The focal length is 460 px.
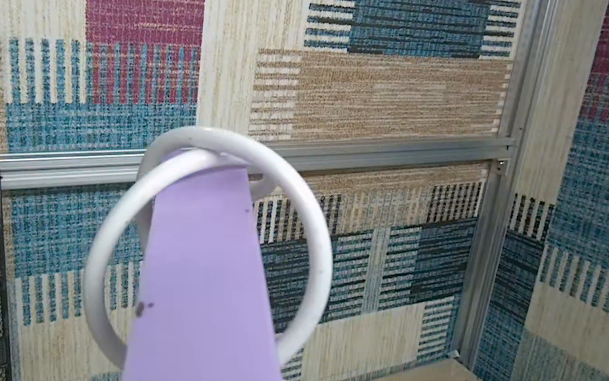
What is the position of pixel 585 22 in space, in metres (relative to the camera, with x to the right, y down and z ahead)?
(0.386, -0.226, 0.767)

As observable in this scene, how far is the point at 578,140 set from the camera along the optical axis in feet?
2.591

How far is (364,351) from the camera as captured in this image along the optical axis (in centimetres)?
82.9

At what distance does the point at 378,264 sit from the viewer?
794 millimetres

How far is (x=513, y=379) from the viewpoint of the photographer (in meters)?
0.905

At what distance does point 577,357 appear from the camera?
822mm

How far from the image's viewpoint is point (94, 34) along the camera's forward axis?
42.5 centimetres

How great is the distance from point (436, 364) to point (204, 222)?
0.850 meters

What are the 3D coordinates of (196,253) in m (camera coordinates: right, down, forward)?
(-0.033, 0.017, 0.134)

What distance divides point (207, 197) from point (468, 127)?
0.721m

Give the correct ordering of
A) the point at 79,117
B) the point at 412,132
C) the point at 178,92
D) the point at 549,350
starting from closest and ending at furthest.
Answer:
the point at 79,117 < the point at 178,92 < the point at 412,132 < the point at 549,350

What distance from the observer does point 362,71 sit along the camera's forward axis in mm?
654

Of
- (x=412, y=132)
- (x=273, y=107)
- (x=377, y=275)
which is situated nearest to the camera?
(x=273, y=107)

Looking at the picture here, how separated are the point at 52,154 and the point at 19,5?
0.431 ft

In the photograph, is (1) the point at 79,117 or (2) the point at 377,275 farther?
(2) the point at 377,275

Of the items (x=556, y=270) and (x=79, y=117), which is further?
(x=556, y=270)

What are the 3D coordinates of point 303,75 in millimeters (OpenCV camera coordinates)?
(-8, -137, 599)

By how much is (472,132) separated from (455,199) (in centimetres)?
10.6

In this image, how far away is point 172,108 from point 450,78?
0.445 m

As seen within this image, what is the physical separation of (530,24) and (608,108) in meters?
0.160

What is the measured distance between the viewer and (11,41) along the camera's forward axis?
0.380m

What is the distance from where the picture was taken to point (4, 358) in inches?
17.68
